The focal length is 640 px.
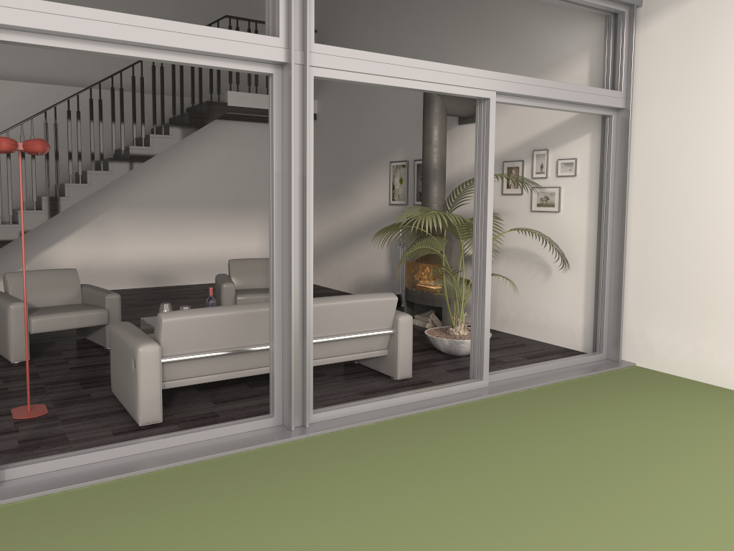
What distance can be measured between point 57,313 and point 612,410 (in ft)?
14.9

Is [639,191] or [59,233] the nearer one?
[639,191]

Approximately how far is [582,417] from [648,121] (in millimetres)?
2652

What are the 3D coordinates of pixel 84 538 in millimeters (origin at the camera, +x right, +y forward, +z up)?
(-1189, 2671, -1208)

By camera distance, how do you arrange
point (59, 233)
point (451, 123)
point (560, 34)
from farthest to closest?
point (59, 233), point (451, 123), point (560, 34)

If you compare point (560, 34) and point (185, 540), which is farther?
point (560, 34)

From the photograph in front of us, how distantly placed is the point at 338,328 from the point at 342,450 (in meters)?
1.20

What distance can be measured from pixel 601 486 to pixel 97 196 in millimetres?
8405

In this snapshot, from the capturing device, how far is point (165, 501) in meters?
3.00

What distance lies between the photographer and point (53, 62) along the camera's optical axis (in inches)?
391

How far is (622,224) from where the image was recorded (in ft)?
18.1

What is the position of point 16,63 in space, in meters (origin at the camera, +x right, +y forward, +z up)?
(-5.34, 9.66, 2.85)

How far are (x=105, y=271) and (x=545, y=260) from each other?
261 inches

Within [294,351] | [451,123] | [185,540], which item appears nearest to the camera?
[185,540]

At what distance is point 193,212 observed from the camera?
33.8 ft

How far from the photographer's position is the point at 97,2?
1021cm

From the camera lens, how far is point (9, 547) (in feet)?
8.53

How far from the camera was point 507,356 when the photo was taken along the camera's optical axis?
581cm

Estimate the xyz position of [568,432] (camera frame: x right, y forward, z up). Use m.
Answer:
(1.25, 3.95, -1.13)

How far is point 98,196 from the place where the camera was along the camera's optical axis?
950 centimetres

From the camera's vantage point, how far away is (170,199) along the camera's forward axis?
1008cm

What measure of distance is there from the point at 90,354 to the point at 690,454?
4.87 m

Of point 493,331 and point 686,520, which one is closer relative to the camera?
point 686,520
